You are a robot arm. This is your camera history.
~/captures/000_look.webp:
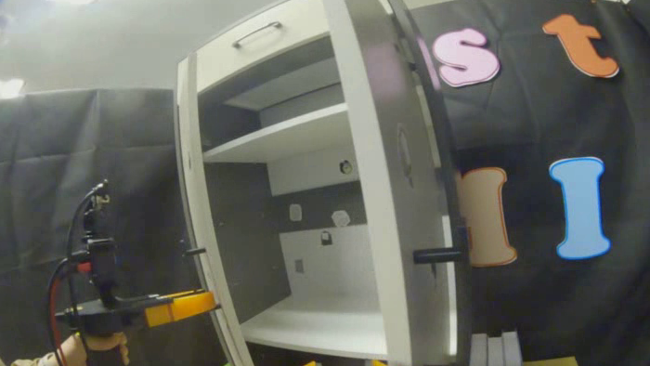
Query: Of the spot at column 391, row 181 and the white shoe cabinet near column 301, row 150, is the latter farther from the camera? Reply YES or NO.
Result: YES.
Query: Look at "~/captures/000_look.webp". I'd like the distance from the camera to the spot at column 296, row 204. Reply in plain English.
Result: The distance from the camera to the spot at column 296, row 204 comes out to 24.9 inches.
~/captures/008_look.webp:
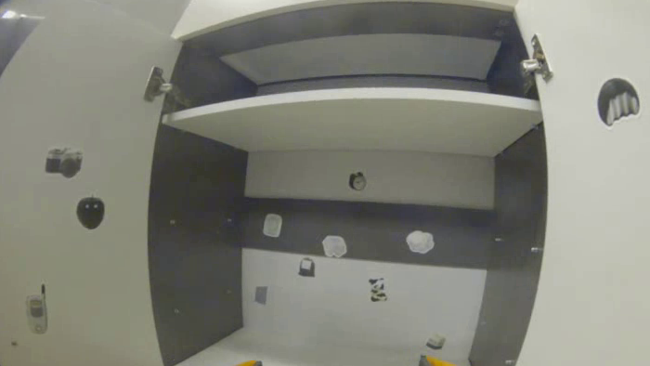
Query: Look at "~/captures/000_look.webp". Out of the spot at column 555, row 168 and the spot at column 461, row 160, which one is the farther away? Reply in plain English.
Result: Given the spot at column 555, row 168 and the spot at column 461, row 160, the farther one from the lens is the spot at column 461, row 160.
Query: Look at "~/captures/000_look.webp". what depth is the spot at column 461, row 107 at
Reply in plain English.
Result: Along the camera's viewing axis, the spot at column 461, row 107 is 27.4 inches out.
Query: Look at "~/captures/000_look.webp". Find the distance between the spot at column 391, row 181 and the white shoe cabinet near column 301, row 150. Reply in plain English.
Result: The Euclidean distance from the spot at column 391, row 181 to the white shoe cabinet near column 301, row 150 measures 18.3 inches.
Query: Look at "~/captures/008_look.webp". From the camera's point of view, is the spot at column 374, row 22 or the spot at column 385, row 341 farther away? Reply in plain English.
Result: Of the spot at column 385, row 341 and the spot at column 374, row 22, the one sitting further away is the spot at column 385, row 341.
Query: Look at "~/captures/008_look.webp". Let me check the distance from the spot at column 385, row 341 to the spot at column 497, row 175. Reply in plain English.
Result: In the real scene, the spot at column 385, row 341 and the spot at column 497, row 175 are separated by 13.1 inches, point to point.
